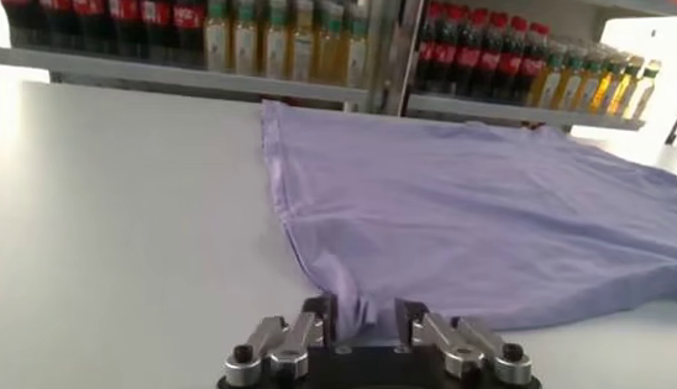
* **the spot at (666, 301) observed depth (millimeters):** 288
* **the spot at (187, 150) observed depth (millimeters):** 409
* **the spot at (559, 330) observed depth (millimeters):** 266
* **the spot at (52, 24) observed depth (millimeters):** 936
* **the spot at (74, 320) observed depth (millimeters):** 201
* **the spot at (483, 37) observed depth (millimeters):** 1155
